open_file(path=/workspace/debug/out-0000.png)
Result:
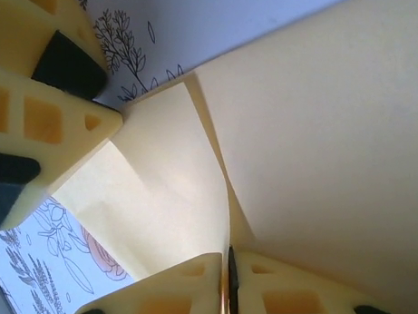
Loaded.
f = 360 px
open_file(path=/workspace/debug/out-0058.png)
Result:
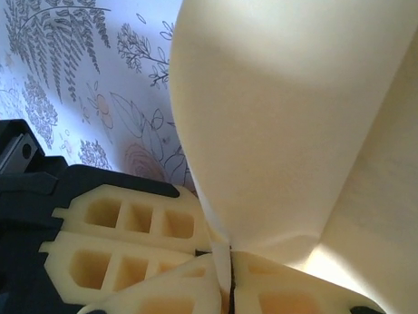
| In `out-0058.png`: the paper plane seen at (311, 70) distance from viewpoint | 7 cm |
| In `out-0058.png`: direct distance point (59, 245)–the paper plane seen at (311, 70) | 8 cm |
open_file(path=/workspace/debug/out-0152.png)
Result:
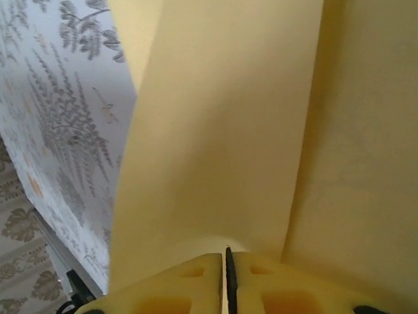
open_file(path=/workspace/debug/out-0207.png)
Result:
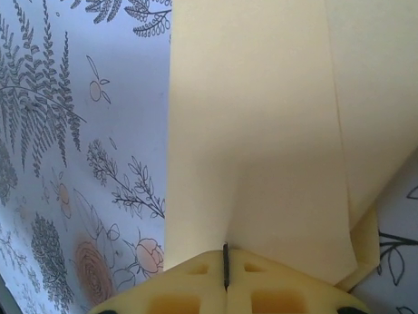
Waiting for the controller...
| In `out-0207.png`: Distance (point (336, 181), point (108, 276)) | 12 cm |
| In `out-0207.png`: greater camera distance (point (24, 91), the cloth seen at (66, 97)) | point (24, 91) |
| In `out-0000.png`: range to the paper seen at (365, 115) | 7 cm |
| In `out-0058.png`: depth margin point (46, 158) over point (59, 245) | 5 cm |
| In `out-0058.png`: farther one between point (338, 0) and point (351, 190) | point (351, 190) |
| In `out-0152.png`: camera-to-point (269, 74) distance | 7 cm |
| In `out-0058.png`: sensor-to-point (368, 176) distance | 8 cm |
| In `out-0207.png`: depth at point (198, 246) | 10 cm |
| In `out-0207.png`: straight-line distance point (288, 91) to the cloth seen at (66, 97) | 12 cm |
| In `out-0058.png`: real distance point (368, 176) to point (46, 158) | 13 cm |
